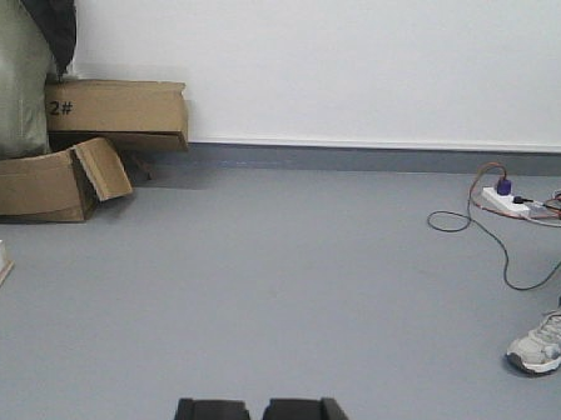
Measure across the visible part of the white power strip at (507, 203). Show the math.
Physical size ≈ 21.0 cm
Edge pixels: (482, 189), (528, 215)
Apparent size = √((528 − 482)² + (215 − 189)²) = 53 px
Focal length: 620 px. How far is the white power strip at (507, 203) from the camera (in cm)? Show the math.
Depth = focal length × physical size ÷ apparent size = 620 × 21.0 ÷ 53 = 245.7 cm
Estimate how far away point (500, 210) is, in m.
2.346
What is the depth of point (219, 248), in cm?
206.7
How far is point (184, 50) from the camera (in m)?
2.411
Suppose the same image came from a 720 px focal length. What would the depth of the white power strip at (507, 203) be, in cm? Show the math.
Depth = focal length × physical size ÷ apparent size = 720 × 21.0 ÷ 53 = 285.3 cm
